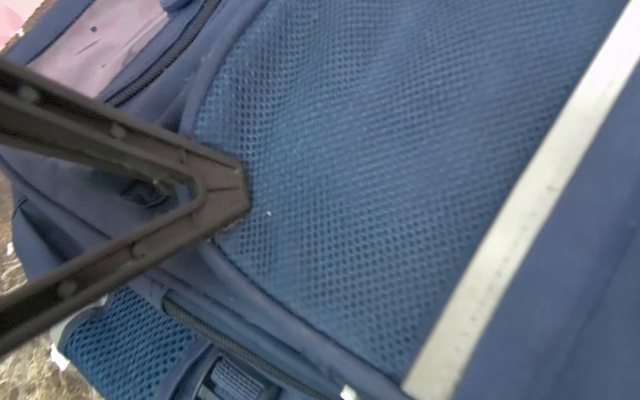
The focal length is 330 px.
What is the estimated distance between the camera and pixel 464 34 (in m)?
0.098

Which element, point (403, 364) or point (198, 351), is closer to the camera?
point (403, 364)

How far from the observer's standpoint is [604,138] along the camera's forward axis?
0.070 meters

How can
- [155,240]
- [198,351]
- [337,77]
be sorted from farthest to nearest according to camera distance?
[198,351], [337,77], [155,240]

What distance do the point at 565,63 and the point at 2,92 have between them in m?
0.124

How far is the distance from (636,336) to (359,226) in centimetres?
6.5

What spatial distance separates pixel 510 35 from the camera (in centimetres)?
9.1

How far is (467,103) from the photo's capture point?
89 millimetres

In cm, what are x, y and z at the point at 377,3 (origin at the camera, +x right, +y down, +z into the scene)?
(2.0, -6.1, 11.5)

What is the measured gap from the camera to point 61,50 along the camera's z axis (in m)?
0.201

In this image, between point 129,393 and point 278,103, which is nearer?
point 278,103

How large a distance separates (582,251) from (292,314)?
0.071 metres

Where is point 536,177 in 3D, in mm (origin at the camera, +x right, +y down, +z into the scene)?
(52, -5, 73)

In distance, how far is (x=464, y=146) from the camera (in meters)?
0.085

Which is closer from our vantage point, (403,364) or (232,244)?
(403,364)

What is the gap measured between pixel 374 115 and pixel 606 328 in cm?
7.6

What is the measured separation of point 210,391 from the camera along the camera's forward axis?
13.1 cm

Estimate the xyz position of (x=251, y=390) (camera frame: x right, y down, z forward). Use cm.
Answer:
(-2.5, 6.8, 12.4)

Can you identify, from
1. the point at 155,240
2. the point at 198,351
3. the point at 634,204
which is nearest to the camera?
the point at 634,204

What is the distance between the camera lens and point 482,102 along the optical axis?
0.087 m

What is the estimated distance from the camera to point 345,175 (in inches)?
3.74

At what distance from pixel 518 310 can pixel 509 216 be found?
0.81 inches
